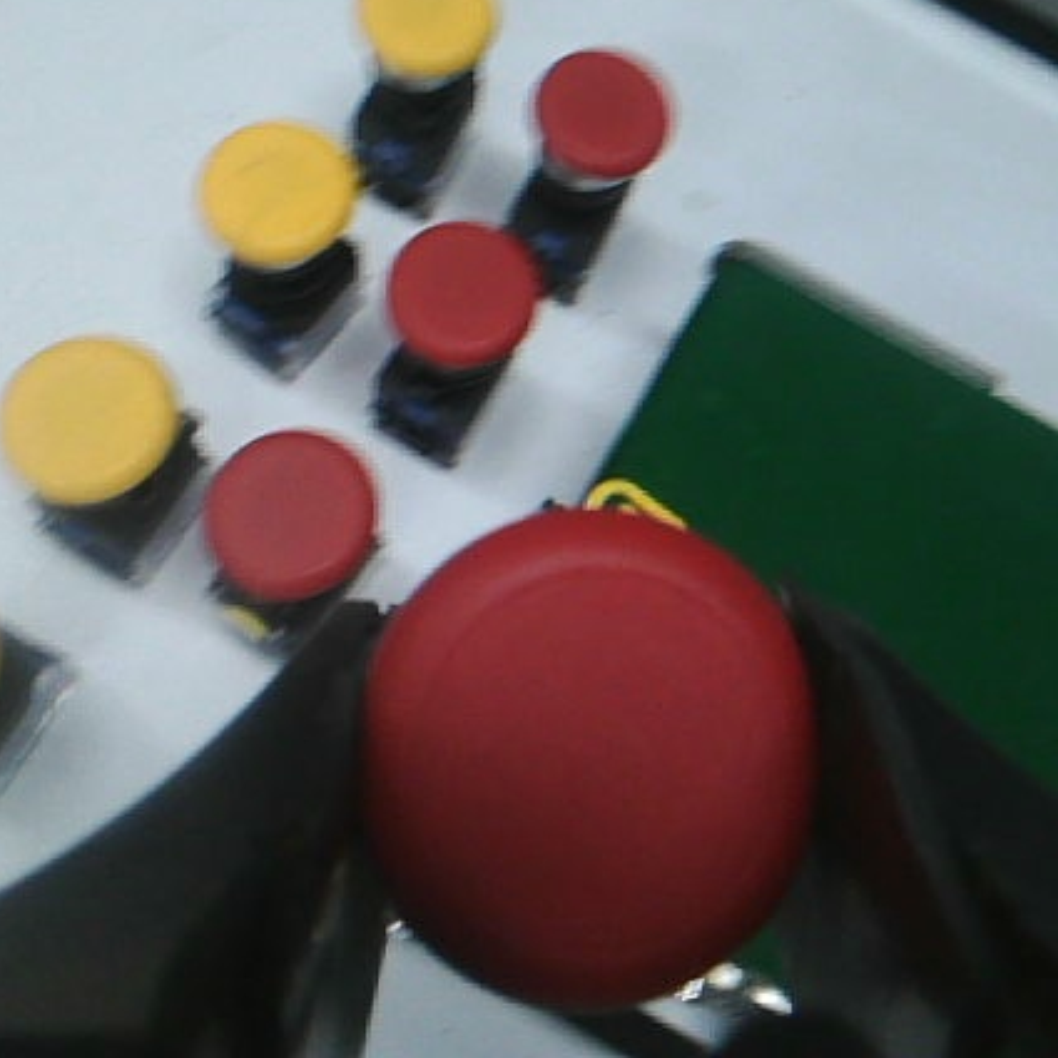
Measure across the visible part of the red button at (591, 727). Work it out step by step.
Real size ≈ 3.9 cm
Opposite edges: (591, 511), (591, 1006)
Size in the image = 1006 - 511 = 495 px
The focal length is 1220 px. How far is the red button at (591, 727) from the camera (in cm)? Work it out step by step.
Distance = focal length * real size / size in the image = 1220 * 3.9 / 495 = 9.6 cm
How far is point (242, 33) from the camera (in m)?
0.401
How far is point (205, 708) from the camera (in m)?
0.327
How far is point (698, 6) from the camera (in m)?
0.434
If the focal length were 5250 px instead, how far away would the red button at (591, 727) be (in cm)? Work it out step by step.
Distance = focal length * real size / size in the image = 5250 * 3.9 / 495 = 41.4 cm
